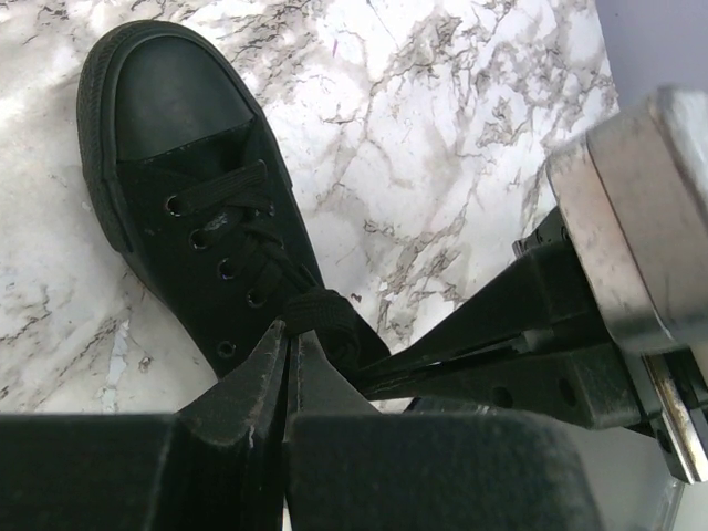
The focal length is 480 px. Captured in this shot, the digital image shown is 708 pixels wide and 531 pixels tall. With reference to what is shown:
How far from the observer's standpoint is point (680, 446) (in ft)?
0.418

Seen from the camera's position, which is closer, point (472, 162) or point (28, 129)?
point (28, 129)

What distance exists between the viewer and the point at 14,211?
17.7cm

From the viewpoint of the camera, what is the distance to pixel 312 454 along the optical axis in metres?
0.032

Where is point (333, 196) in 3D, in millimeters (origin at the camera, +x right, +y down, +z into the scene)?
(-13, -42, 295)

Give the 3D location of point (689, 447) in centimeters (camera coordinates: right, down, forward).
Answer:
(8.4, 4.6, 12.6)

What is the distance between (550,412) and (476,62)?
1.121 feet

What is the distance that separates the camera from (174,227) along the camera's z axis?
0.181m

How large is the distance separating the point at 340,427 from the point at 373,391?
0.186m

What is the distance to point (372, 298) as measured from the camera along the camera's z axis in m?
0.317

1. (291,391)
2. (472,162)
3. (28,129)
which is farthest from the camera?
(472,162)

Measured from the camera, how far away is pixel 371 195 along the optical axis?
0.318 meters

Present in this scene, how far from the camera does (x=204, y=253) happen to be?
188mm

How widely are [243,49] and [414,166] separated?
0.148 metres

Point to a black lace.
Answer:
(320, 312)

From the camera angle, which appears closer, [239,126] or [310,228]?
[239,126]

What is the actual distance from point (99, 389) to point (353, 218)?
175mm

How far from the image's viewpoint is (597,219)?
8.8cm
